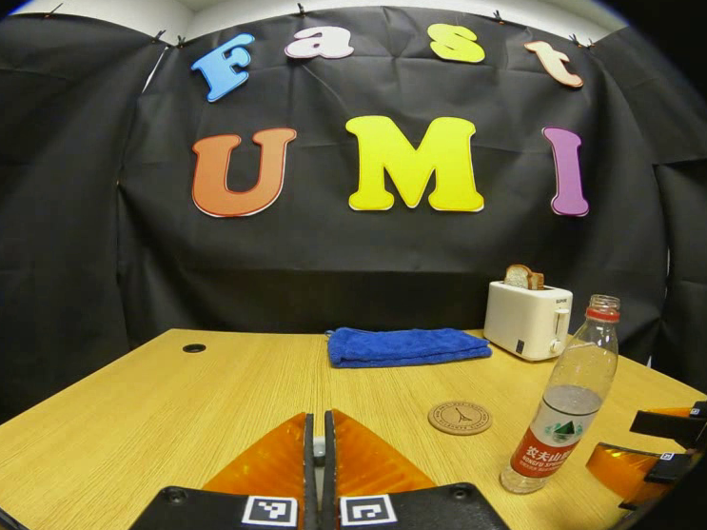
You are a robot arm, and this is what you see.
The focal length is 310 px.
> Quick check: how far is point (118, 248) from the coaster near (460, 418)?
I'd say 97.2 centimetres.
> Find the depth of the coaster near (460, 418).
33.3 centimetres or so.
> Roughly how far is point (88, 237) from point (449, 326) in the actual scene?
102.6 centimetres
